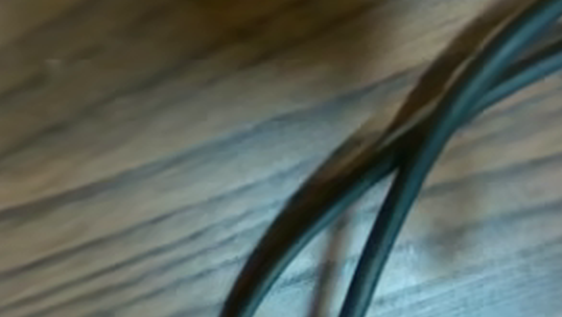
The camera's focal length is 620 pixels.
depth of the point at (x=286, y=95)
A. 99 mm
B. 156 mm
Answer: A. 99 mm
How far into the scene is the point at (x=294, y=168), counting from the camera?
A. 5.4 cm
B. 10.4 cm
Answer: B. 10.4 cm
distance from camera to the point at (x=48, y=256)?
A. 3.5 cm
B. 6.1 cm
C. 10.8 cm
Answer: C. 10.8 cm
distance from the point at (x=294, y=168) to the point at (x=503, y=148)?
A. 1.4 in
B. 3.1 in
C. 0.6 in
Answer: A. 1.4 in
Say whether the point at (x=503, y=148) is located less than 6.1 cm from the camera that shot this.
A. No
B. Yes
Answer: A. No
